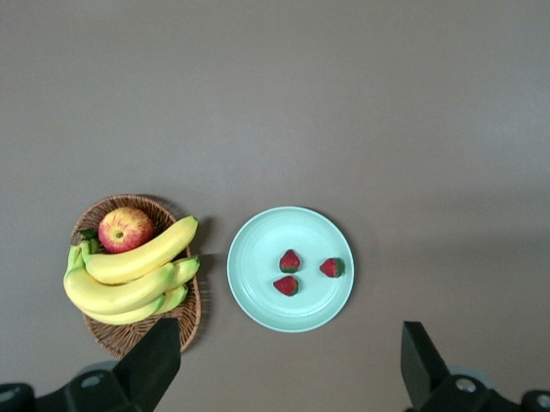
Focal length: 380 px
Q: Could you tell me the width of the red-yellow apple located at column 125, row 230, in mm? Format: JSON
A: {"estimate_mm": 78}
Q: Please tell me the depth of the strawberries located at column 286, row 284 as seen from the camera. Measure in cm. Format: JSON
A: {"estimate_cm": 57.8}
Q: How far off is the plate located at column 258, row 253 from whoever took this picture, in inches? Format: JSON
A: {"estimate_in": 23.9}
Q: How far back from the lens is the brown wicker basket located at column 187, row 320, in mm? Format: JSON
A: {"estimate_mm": 612}
